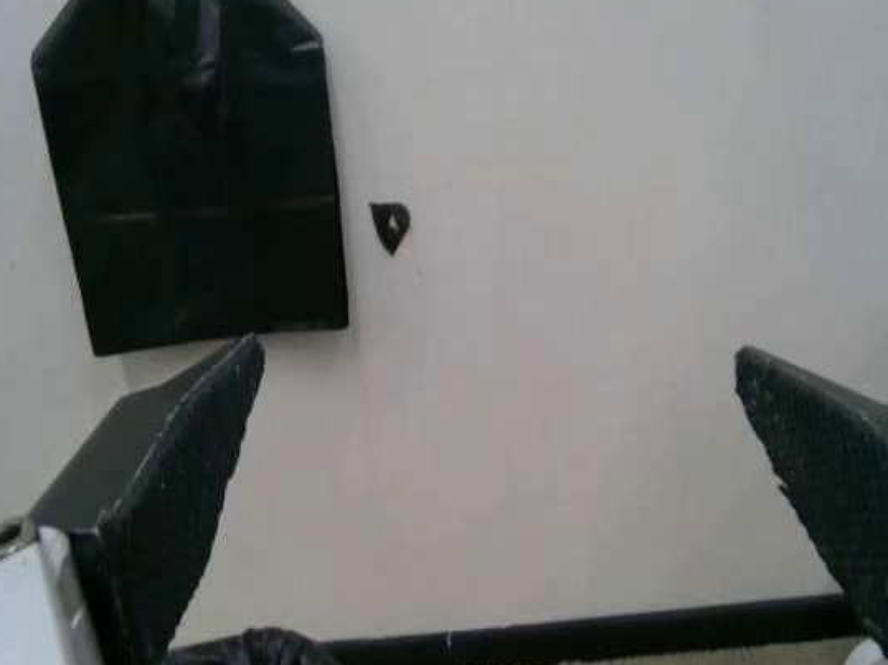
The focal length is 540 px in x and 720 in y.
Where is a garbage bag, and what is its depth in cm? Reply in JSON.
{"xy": [180, 73], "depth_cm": 57.1}
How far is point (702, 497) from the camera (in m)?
0.72
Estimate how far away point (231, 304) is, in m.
0.64
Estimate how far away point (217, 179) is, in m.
0.60
